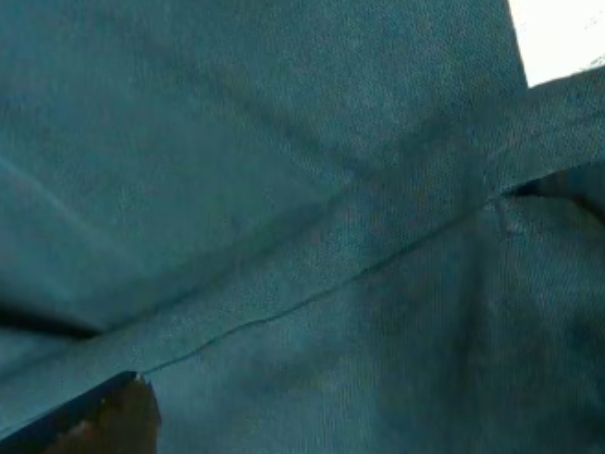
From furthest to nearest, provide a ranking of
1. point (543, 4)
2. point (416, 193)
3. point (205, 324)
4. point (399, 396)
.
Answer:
point (205, 324), point (399, 396), point (416, 193), point (543, 4)

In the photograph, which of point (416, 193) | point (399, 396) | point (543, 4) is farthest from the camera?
point (399, 396)

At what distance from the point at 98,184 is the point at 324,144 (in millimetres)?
88

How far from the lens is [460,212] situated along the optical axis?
162 millimetres

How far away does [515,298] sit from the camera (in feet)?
0.52

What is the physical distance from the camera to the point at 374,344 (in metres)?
0.19

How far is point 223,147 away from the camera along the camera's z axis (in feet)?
0.63

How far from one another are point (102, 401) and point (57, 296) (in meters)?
0.17

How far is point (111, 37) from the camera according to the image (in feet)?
0.65

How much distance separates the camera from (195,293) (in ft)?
0.70

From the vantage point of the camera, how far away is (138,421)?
0.10 meters

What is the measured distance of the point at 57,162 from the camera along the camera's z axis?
0.730 ft

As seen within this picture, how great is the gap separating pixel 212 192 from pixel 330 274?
0.155ft

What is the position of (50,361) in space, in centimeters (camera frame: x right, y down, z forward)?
(-9.4, 5.1, 25.0)

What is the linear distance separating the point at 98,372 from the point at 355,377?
0.337 ft

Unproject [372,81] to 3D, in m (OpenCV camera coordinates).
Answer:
(0.020, -0.040, 0.163)

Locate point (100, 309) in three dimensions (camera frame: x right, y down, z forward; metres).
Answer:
(-0.072, 0.030, 0.235)

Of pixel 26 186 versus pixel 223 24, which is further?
pixel 26 186

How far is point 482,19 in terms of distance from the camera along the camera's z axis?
0.14m

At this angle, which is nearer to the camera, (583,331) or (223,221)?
(583,331)

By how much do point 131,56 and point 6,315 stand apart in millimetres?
123

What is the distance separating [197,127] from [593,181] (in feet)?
0.39

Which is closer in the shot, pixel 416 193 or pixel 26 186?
pixel 416 193
